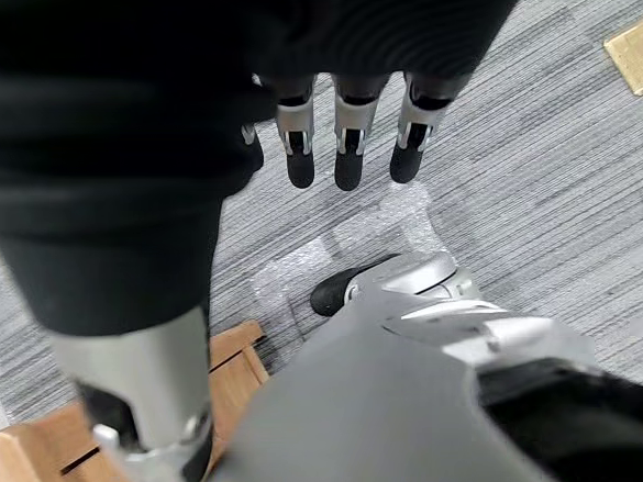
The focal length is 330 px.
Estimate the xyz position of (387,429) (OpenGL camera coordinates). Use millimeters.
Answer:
(19, -54, -91)

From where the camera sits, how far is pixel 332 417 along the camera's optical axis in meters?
0.105

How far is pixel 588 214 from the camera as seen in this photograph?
56.3 centimetres

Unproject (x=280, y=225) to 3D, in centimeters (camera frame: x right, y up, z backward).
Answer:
(-7.6, 2.8, -61.8)

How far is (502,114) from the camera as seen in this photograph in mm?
591

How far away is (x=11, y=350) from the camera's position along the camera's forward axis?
63.0 centimetres

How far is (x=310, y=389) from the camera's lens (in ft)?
0.418

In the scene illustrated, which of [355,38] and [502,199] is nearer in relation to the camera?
[355,38]

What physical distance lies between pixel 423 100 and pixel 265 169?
1.723 ft

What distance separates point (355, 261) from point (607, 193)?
437mm

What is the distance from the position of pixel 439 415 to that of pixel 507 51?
69.7 centimetres

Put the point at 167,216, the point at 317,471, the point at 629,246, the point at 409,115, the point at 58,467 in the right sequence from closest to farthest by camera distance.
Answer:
the point at 167,216 → the point at 317,471 → the point at 409,115 → the point at 58,467 → the point at 629,246

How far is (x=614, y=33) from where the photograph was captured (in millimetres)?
571

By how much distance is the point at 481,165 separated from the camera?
589 millimetres

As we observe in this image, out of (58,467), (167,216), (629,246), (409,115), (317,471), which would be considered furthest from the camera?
(629,246)

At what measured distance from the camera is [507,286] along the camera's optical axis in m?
0.570

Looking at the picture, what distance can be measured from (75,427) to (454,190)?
590mm

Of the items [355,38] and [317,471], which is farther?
[317,471]

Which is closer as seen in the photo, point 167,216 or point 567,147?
point 167,216

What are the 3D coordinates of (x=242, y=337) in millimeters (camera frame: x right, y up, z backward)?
(-125, -153, -514)

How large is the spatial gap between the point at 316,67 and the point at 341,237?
21.03 inches

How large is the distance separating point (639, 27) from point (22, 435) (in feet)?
3.098

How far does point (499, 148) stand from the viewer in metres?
0.587
